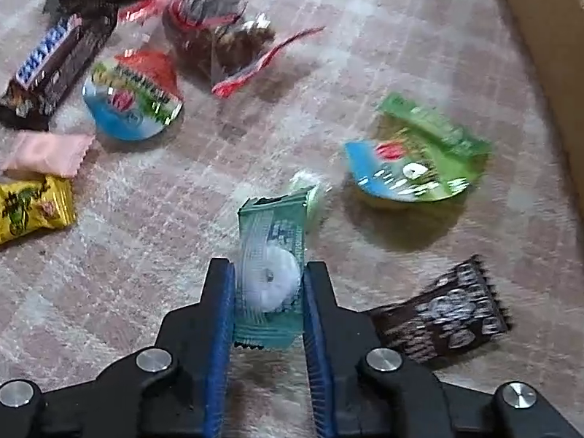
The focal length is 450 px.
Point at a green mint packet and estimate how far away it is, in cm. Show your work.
Location: (277, 221)
Opposite edges: (267, 348), (273, 198)
Span in pixels = √((273 − 267)² + (348 − 198)²) = 150 px
Actual span ≈ 4.2 cm
Depth = focal length × actual span / span in pixels = 450 × 4.2 / 150 = 12.6 cm
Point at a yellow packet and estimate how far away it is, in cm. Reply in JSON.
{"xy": [17, 208], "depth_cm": 16.2}
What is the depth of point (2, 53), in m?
0.23
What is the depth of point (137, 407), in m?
0.06
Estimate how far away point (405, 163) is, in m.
0.14
